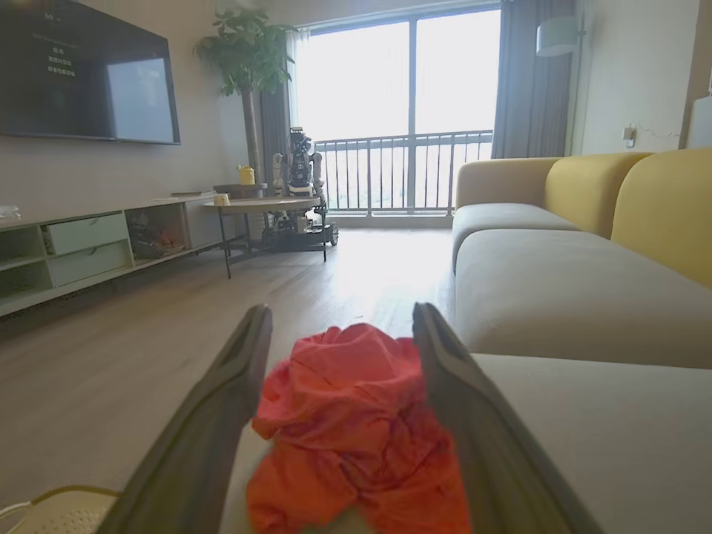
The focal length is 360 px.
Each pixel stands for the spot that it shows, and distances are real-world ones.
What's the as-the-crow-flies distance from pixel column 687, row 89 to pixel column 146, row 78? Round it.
305 cm
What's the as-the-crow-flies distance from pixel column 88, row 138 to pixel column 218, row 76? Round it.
166 cm
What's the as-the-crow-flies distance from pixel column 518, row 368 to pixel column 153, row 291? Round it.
221 cm
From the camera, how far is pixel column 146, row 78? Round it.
243 cm
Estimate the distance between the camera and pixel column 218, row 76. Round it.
332 cm
